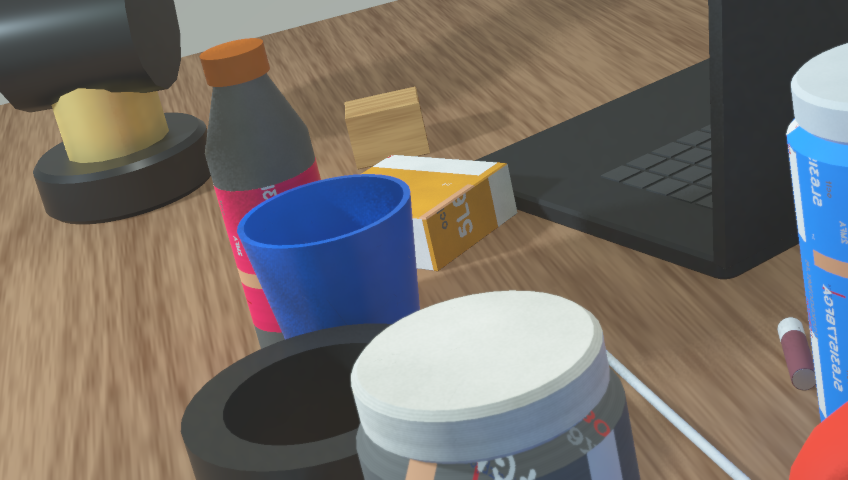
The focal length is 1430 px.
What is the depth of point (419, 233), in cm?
74.8
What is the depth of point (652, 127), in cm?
84.8
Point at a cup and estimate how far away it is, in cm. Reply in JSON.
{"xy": [338, 266], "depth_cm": 59.9}
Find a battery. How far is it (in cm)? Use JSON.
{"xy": [797, 354], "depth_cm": 57.8}
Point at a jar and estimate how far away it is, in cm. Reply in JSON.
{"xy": [493, 394], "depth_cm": 33.8}
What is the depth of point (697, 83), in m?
0.904
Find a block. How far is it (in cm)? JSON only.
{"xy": [386, 127], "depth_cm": 91.6}
